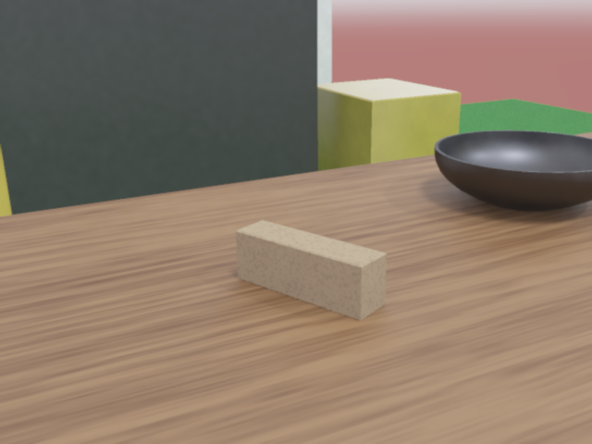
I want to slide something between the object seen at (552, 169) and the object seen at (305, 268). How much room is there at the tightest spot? Approx. 0.16m
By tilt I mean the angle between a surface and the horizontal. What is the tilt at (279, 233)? Approx. 0 degrees
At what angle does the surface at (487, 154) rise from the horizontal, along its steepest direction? Approx. 54 degrees
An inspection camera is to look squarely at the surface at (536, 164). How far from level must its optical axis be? Approx. 50 degrees
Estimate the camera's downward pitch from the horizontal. Approx. 19 degrees
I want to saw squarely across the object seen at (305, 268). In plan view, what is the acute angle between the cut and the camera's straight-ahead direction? Approx. 39 degrees
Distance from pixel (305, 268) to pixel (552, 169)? Approx. 0.32m
